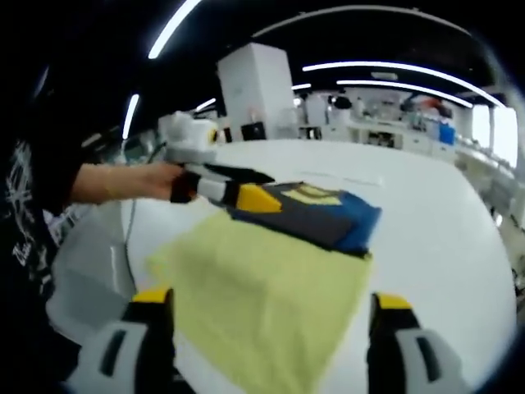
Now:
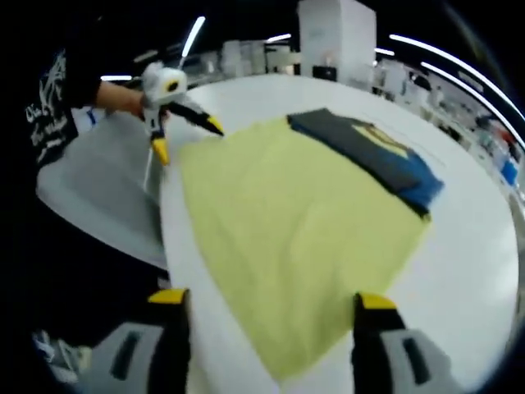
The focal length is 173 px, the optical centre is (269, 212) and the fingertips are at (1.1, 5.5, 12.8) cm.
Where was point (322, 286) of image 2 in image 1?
[291, 350]
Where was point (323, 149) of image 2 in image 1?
[261, 232]
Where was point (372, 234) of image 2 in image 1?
[319, 296]
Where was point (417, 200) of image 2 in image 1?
[355, 244]
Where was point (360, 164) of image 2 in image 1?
[295, 235]
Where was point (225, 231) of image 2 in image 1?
[207, 331]
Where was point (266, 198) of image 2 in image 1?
[227, 297]
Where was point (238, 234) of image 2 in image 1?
[219, 331]
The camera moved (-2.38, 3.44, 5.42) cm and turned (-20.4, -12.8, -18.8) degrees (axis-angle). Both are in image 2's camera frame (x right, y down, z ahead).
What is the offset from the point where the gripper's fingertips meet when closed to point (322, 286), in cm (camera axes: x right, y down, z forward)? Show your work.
Same point in image 1: (291, 350)
Lens distortion: too large to triangulate
Estimated depth ≈ 12.6 cm
Right of the camera ≈ 4.3 cm
Down from the camera ≈ 5.9 cm
From the fingertips = (right, down, depth) - fingertips = (4.3, 5.9, 12.6) - (1.1, 5.5, 12.8) = (3.2, 0.4, -0.2) cm
Is that point where the fingertips would close? maybe
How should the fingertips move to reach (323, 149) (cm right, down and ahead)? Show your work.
Same point in image 1: (261, 232)
Lens distortion: too large to triangulate
Estimated depth ≈ 26.0 cm
Right of the camera ≈ 8.9 cm
Down from the camera ≈ -10.3 cm
From the fingertips = (right, down, depth) - fingertips = (8.9, -10.3, 26.0) - (1.1, 5.5, 12.8) = (7.8, -15.8, 13.2) cm
Is that point where the fingertips would close? no
